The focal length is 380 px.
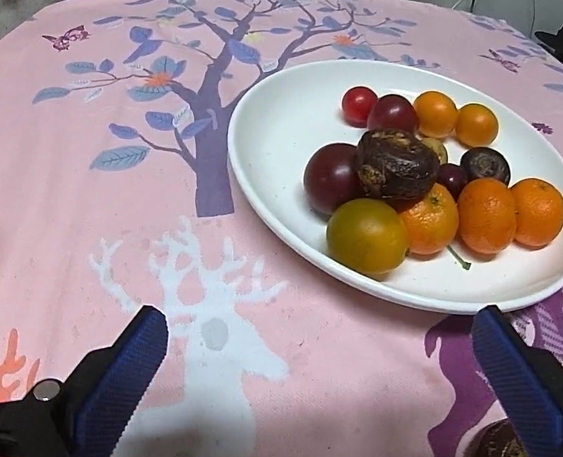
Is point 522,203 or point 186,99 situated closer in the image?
point 522,203

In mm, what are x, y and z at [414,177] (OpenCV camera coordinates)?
(64, -24, 176)

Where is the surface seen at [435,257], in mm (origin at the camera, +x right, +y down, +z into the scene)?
(86, 17, 204)

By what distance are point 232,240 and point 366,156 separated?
8.6 cm

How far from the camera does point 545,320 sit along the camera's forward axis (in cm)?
18.5

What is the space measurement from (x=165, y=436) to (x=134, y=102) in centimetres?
26.3

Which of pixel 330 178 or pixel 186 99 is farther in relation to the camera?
pixel 186 99

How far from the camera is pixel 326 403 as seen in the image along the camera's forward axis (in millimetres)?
156

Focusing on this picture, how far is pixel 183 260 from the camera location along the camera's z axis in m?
0.20

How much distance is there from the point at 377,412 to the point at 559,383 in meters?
0.10

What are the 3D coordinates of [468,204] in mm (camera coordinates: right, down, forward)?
(102, -12, 191)

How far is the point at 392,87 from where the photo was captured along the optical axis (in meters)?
0.32

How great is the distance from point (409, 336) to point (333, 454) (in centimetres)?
7.1

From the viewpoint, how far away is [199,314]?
0.595ft

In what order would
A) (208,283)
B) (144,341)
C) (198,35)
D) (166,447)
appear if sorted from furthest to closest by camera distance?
(198,35) → (208,283) → (166,447) → (144,341)

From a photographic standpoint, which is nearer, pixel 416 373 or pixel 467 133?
pixel 416 373

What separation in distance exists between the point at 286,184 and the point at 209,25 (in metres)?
0.29

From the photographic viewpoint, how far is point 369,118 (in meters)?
0.26

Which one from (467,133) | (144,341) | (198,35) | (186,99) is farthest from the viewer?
(198,35)

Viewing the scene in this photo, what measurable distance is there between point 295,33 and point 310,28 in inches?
1.22

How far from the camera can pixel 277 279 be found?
0.20m

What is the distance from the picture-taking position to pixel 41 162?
239 mm

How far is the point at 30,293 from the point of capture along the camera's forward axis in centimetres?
17.4
